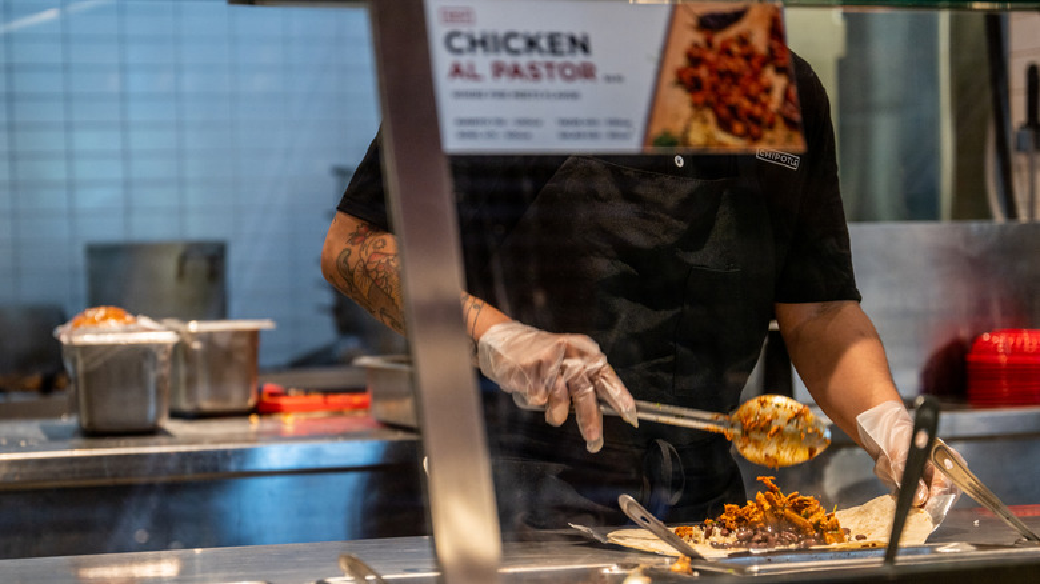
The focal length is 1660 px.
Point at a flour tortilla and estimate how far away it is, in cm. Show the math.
Location: (850, 519)
Edges: (610, 540), (930, 522)
Apparent span = sqrt((930 - 610)^2 + (540 - 522)^2) = 321 px
Actual span: about 31.5 cm
Depth = focal length * actual span / apparent span = 1660 * 31.5 / 321 = 162.9 cm
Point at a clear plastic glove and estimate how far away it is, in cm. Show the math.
Location: (555, 376)
Edges: (482, 336), (638, 420)
Apparent span = sqrt((638 - 482)^2 + (420 - 336)^2) = 177 px
Actual span: about 16.0 cm
Depth = focal length * actual span / apparent span = 1660 * 16.0 / 177 = 150.1 cm
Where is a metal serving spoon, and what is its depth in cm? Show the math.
Location: (754, 427)
Edges: (604, 406), (828, 438)
Apparent span = sqrt((828 - 604)^2 + (438 - 406)^2) = 226 px
Actual span: about 22.9 cm
Depth = focal length * actual span / apparent span = 1660 * 22.9 / 226 = 168.2 cm
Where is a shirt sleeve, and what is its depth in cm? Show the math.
Location: (815, 211)
Edges: (804, 62), (815, 302)
Apparent span = sqrt((815 - 804)^2 + (302 - 62)^2) = 240 px
Actual span: about 26.2 cm
Depth = focal length * actual span / apparent span = 1660 * 26.2 / 240 = 181.2 cm
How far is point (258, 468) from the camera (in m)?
2.592
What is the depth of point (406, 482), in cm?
266.0
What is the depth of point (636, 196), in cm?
163.9
